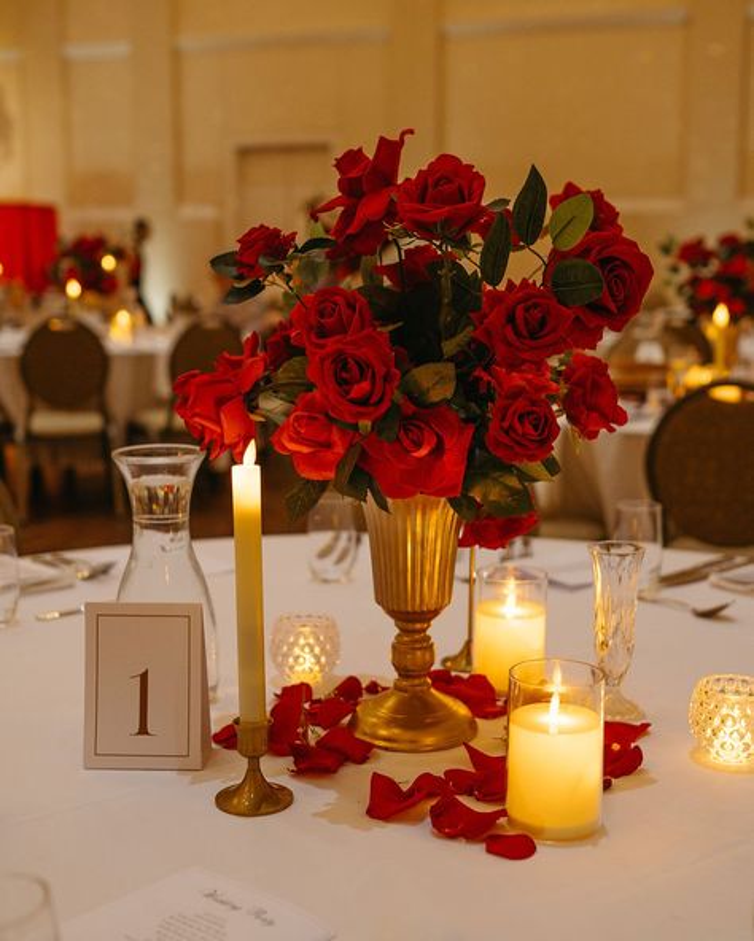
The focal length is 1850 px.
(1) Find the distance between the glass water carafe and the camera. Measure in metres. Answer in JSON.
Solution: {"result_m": 1.63}
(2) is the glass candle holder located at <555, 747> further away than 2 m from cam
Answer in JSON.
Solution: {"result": false}
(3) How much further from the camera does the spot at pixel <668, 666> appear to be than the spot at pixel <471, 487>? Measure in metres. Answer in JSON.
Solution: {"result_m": 0.28}
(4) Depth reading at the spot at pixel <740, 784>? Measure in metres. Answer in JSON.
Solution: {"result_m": 1.53}
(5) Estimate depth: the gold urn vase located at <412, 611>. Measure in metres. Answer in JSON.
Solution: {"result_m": 1.60}
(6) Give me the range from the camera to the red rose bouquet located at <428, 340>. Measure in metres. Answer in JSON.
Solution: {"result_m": 1.54}
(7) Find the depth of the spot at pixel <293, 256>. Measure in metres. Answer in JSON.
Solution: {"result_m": 1.56}
